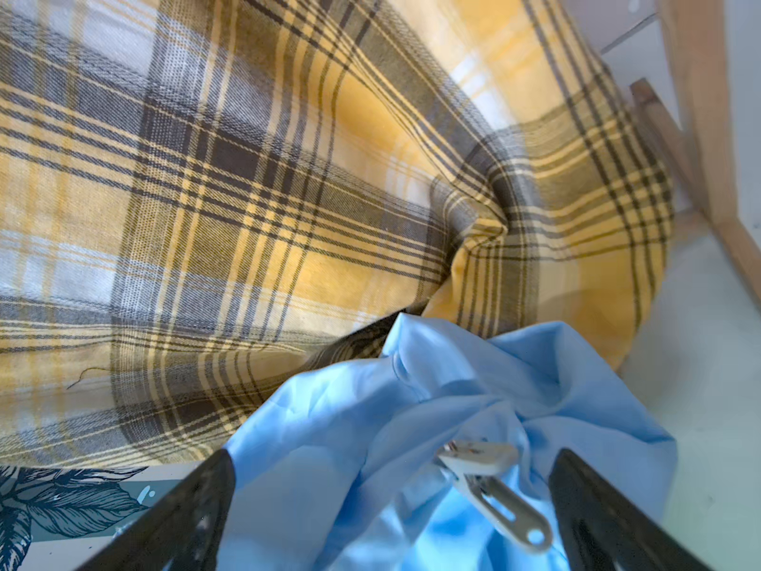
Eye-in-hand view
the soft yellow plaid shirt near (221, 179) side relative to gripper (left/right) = left
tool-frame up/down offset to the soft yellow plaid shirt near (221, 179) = up 0.055 meters
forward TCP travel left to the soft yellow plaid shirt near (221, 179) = 0.126 meters
